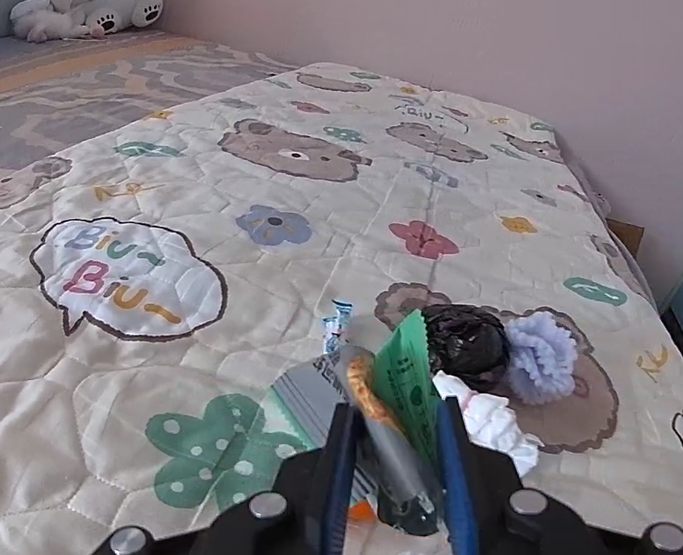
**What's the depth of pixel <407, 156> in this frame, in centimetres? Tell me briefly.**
Maybe 83.7 cm.

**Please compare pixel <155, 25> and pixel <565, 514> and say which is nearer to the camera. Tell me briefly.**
It looks like pixel <565, 514> is nearer.

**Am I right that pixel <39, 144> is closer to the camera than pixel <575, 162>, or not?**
yes

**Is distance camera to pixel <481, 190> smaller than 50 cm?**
no

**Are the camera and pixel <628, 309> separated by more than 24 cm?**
yes

